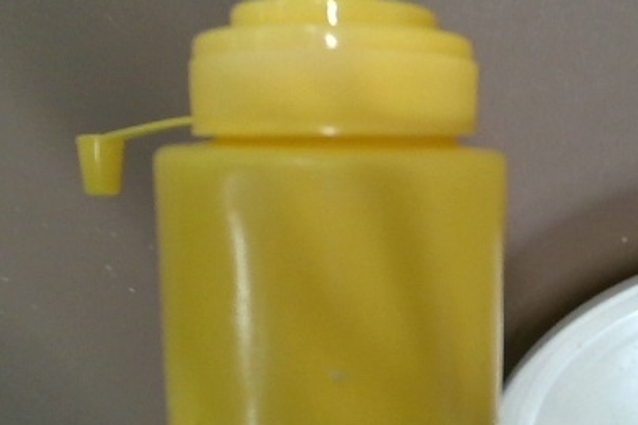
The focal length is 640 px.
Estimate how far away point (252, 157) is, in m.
0.07
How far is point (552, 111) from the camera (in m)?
0.22
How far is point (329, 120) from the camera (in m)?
0.08
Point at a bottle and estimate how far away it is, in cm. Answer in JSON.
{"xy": [329, 223], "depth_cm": 7.4}
